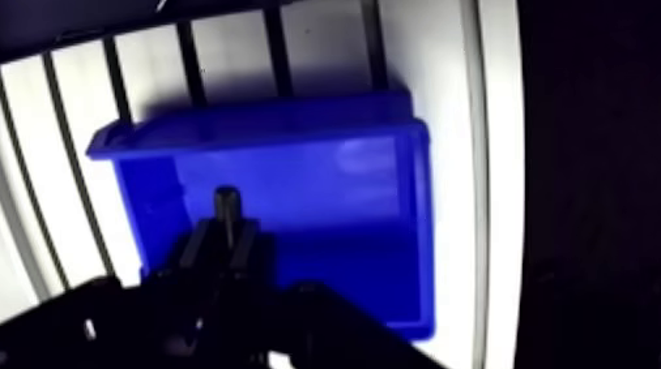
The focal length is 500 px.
The range from the camera to the bin at pixel x=388, y=217 is 28 cm.
The range from the camera to the point at x=24, y=114 is 29 cm.
The range from the camera to the point at x=463, y=140 is 26 cm.
The range from the camera to the point at x=173, y=52 is 26 cm.
The range from the camera to the point at x=649, y=3 is 94 cm.
The range from the camera to the point at x=623, y=33 is 98 cm.
The image puts the point at x=503, y=294 at a depth of 29 cm.
In this image, the depth of the point at x=365, y=287 is roughly 25 cm.
